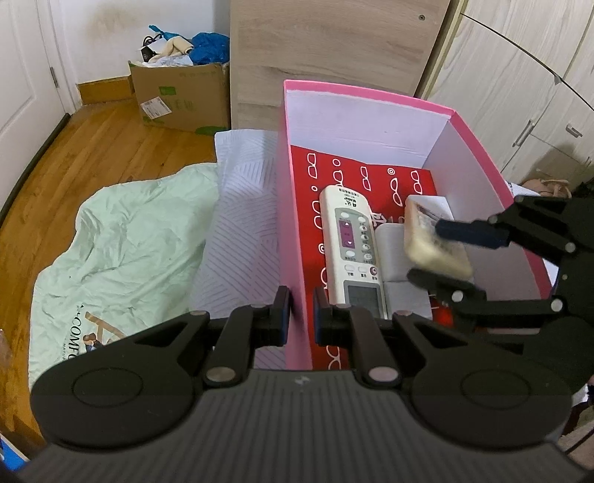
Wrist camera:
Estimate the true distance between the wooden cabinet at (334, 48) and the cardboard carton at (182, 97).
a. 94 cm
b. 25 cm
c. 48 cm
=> c
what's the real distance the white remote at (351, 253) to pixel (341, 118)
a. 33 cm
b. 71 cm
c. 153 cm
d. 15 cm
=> d
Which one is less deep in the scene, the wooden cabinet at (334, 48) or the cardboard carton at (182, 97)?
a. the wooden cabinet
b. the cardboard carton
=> a
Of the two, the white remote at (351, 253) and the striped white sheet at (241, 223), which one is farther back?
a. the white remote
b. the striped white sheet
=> b
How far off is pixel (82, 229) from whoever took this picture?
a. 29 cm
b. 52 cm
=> b
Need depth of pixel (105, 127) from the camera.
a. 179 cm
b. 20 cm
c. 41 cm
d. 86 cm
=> d
